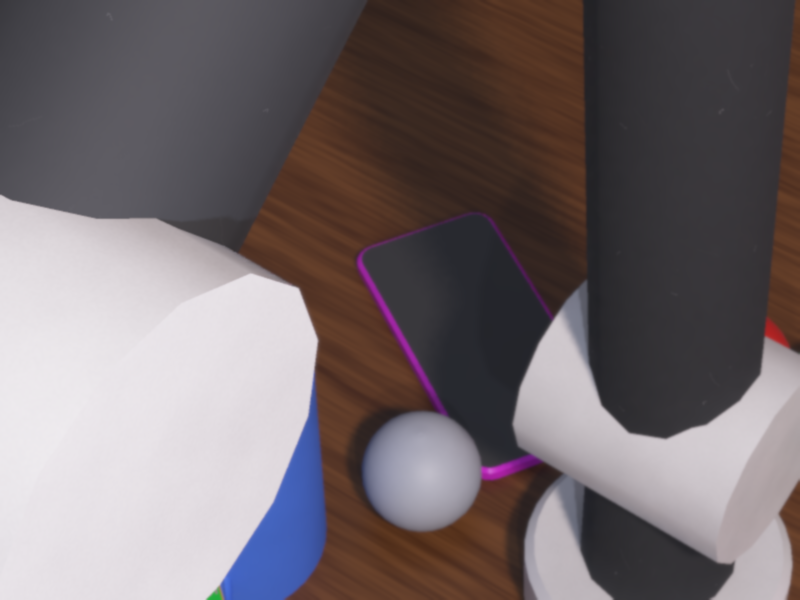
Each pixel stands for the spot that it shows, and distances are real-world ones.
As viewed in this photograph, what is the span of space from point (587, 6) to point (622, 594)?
33.1 centimetres

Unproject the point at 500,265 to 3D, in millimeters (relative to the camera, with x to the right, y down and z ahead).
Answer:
(50, -17, 1142)

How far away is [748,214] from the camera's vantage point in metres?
0.781

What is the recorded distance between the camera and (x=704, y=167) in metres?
0.751

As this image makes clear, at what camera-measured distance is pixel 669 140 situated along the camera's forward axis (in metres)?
0.741

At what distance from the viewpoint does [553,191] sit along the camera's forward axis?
118.4cm

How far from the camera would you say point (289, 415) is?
1.477 feet

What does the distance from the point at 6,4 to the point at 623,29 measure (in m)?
0.320

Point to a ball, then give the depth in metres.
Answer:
(421, 471), 1.012 metres

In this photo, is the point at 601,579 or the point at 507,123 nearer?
the point at 601,579

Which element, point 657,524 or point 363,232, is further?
point 363,232

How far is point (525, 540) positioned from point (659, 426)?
0.150 metres

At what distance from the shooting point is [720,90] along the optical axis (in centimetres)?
72.1

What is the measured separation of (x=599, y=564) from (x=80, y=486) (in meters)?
0.602

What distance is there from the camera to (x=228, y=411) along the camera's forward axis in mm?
428

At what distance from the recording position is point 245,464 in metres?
0.444

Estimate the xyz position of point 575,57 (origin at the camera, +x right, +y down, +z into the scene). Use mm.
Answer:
(95, -131, 1248)
